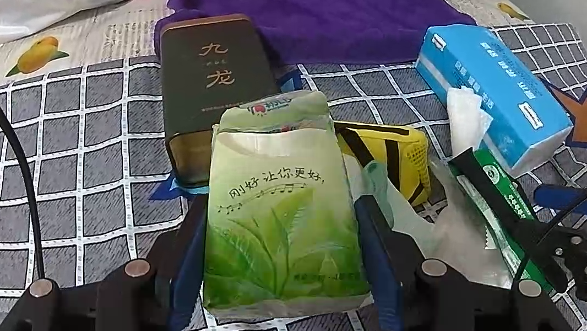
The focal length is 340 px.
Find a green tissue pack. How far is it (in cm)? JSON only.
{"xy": [282, 247], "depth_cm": 9.6}
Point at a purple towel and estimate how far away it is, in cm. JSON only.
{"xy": [315, 8], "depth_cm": 39.8}
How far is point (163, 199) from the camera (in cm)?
21.9
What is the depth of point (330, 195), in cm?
10.7
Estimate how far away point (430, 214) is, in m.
0.220
